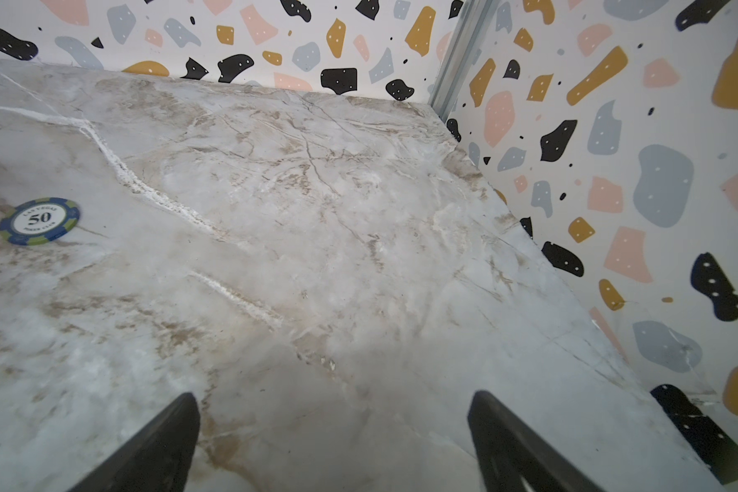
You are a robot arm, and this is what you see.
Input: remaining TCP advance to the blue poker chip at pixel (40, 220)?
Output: Approximately 10.6cm.
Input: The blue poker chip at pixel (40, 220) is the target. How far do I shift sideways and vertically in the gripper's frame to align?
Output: The gripper should go 19.4cm left and 2.1cm up.
